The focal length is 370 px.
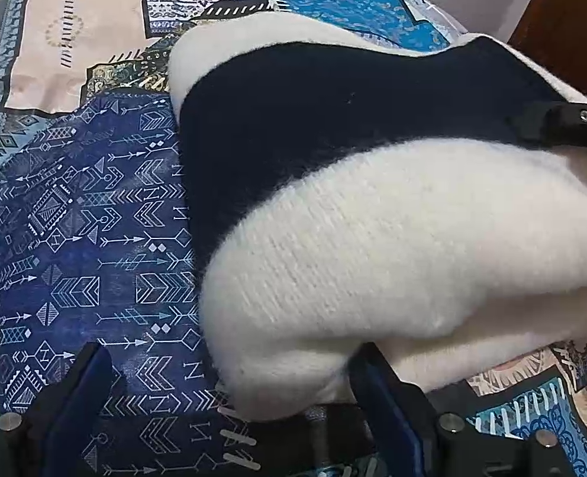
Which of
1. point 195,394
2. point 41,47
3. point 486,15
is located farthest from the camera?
point 486,15

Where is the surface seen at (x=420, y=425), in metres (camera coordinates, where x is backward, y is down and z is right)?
(-0.074, 0.043, 0.032)

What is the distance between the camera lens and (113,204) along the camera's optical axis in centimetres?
17.6

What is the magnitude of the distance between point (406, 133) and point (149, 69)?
29.9 centimetres

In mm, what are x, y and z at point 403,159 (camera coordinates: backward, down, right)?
(-100, -22, 32)

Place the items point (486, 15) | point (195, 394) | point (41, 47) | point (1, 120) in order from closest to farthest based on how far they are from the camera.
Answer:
point (195, 394)
point (1, 120)
point (41, 47)
point (486, 15)

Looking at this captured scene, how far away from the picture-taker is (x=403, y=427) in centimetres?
7.6

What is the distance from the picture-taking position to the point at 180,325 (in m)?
0.15

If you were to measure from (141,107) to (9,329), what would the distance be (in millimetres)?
162

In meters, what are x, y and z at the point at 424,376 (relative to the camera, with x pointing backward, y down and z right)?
(-0.121, 0.049, 0.050)

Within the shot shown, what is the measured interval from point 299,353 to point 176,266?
0.09 m

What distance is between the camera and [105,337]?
5.51 inches

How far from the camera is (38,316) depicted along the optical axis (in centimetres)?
13.7

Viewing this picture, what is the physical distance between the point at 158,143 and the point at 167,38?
220mm

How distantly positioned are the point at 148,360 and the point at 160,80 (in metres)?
0.21

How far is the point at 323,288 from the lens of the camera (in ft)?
0.29

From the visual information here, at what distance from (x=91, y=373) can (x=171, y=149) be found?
143 millimetres

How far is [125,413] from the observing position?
0.411 ft

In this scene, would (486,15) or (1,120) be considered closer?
(1,120)

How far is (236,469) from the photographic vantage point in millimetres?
117

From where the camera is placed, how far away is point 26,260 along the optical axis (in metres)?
0.15

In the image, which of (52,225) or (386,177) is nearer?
(386,177)

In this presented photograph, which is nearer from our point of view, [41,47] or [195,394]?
[195,394]
